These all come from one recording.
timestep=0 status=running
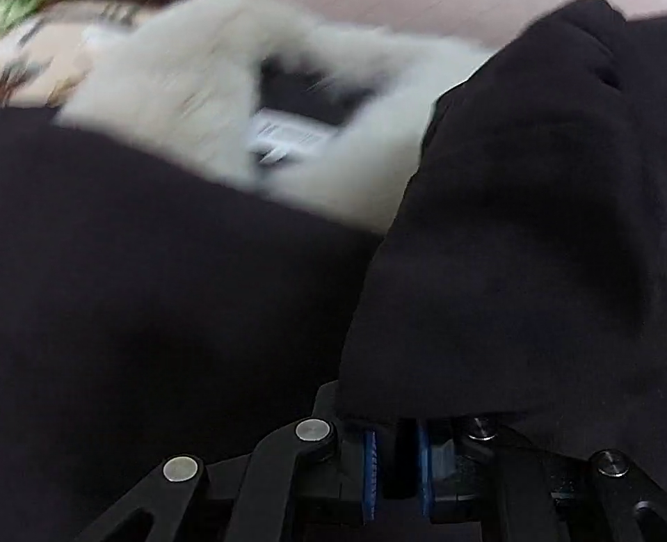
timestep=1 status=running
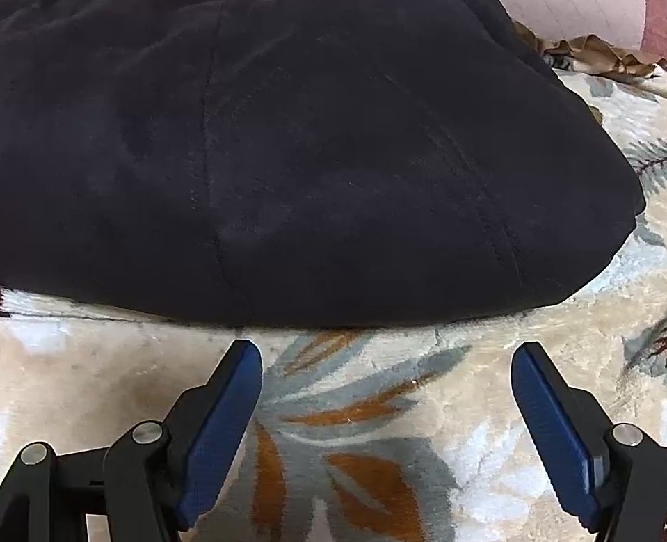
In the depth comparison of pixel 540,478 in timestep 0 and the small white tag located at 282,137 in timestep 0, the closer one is pixel 540,478 in timestep 0.
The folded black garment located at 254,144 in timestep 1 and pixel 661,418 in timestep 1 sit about 228 mm from each other.
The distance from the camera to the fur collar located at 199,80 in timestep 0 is 235 mm.
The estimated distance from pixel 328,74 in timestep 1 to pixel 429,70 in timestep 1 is 45 mm.
